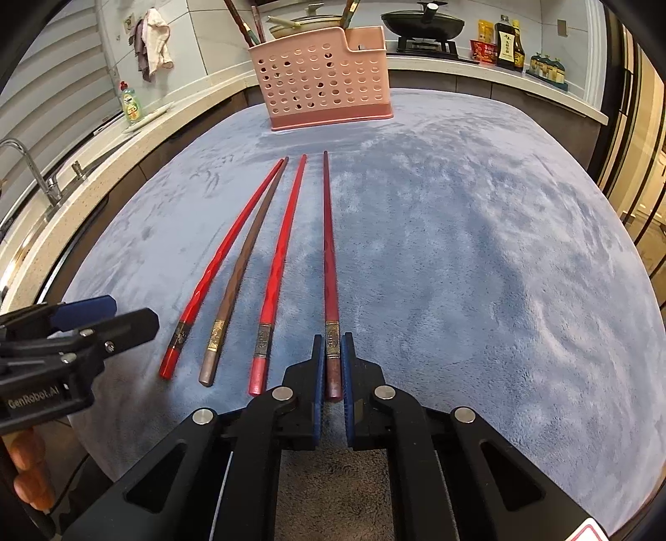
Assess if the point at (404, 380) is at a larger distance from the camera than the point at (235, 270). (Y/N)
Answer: N
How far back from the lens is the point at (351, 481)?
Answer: 8.4 cm from the camera.
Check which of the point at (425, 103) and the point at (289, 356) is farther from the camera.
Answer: The point at (425, 103) is further away.
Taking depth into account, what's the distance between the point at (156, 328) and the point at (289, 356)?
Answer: Best guess: 7.8 cm.
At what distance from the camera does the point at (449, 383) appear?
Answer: The point at (449, 383) sits about 10.3 cm away.
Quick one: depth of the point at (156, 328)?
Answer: Looks like 11.7 cm.
